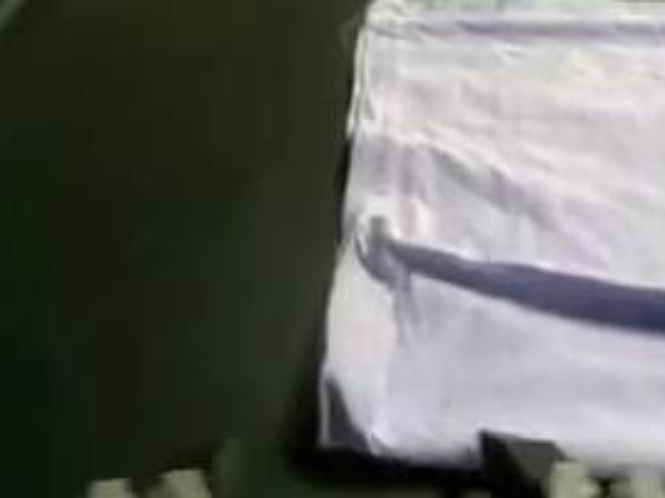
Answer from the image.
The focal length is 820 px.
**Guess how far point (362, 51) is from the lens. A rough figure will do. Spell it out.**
seventeen inches

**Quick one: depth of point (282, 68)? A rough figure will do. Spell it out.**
seventeen inches

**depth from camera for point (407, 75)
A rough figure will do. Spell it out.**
sixteen inches

